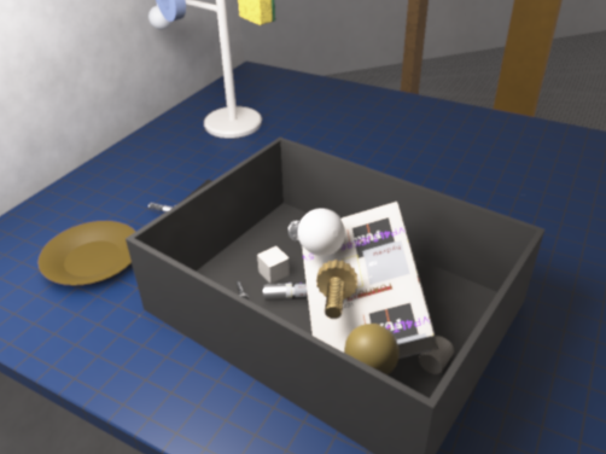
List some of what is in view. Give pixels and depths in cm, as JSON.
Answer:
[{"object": "cube", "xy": [273, 265], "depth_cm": 77.2}, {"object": "cap", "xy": [437, 356], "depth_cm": 65.0}]

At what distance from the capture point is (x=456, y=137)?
43.52 inches

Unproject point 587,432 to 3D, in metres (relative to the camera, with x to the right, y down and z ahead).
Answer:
(0.296, 0.214, 0.607)

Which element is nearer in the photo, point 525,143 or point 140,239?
point 140,239

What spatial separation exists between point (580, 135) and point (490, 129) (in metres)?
0.165

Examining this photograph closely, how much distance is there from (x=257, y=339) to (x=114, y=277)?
295mm

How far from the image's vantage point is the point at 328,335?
0.655 m

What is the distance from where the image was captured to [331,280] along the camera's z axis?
65.2cm

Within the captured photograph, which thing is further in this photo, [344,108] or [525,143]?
[344,108]

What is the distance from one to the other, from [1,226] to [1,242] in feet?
0.141

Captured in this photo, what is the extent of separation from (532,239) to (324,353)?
0.293m

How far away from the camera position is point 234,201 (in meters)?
0.826

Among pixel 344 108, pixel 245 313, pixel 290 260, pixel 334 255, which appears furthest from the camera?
pixel 344 108

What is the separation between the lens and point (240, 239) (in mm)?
865

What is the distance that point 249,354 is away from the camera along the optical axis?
0.645m

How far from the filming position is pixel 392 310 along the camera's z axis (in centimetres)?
64.6

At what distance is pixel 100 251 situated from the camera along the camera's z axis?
0.847 m

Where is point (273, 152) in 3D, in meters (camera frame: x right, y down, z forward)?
(-0.045, -0.112, 0.862)
